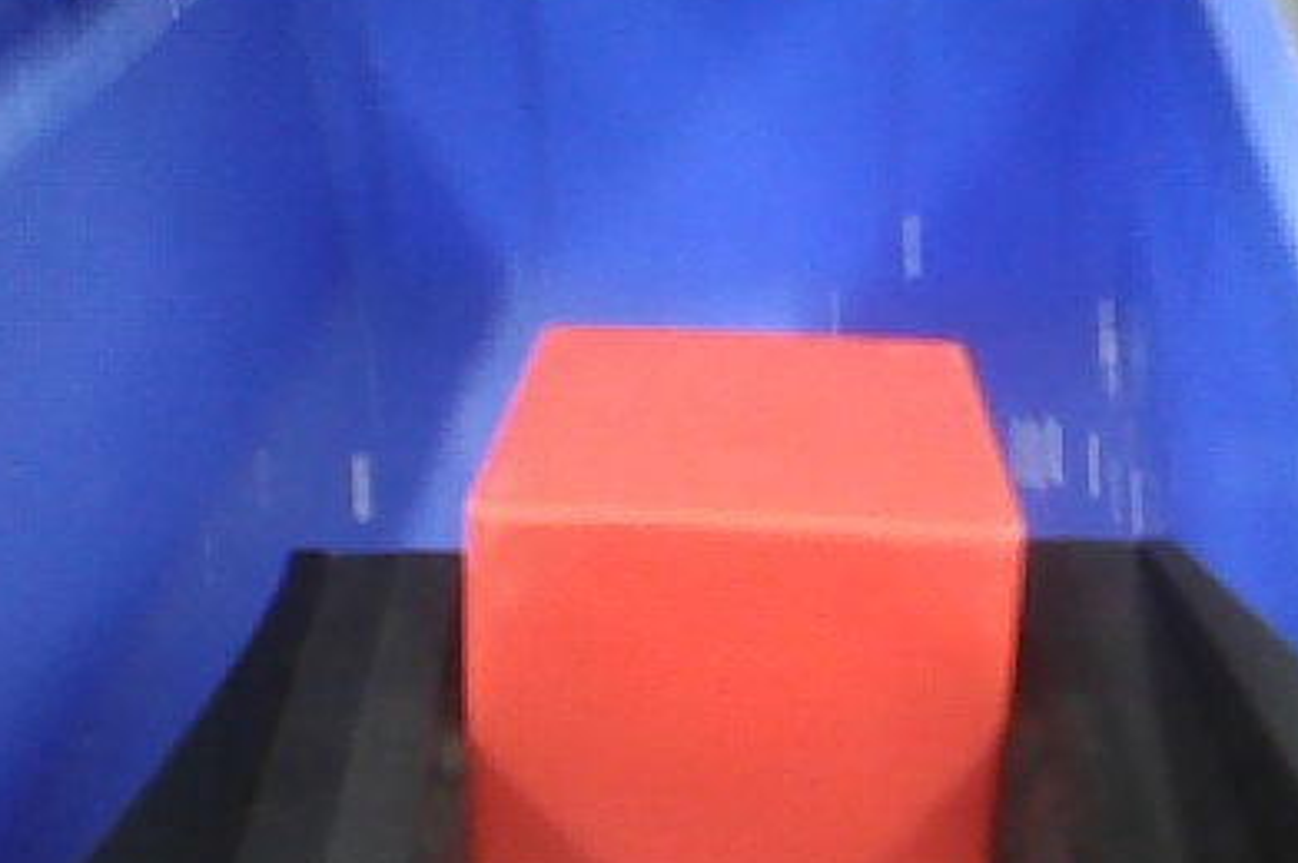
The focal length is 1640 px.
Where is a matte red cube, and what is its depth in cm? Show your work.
Pixel: (748, 542)
Edge pixels: (464, 643), (1011, 674)
Size in the image = √((1011 − 464)² + (674 − 643)²) = 548 px
Real size ≈ 3.5 cm
Distance from the camera = focal length × real size ÷ size in the image = 1640 × 3.5 ÷ 548 = 10.5 cm
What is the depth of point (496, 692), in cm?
10.5
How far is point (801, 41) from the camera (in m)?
0.603
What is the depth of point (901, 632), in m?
0.104
